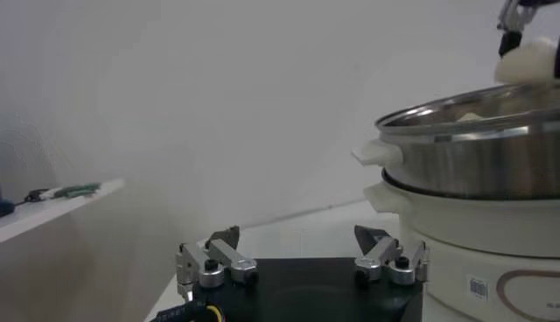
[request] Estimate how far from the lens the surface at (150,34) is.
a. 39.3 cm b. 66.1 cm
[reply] b
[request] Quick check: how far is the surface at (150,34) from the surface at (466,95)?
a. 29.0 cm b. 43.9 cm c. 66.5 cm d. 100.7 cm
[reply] c
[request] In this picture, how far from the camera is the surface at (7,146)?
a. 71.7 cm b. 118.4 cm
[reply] a
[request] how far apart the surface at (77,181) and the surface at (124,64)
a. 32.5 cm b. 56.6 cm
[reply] a
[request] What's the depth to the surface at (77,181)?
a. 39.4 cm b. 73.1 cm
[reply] b
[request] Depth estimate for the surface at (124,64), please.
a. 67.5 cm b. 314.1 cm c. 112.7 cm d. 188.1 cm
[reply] a
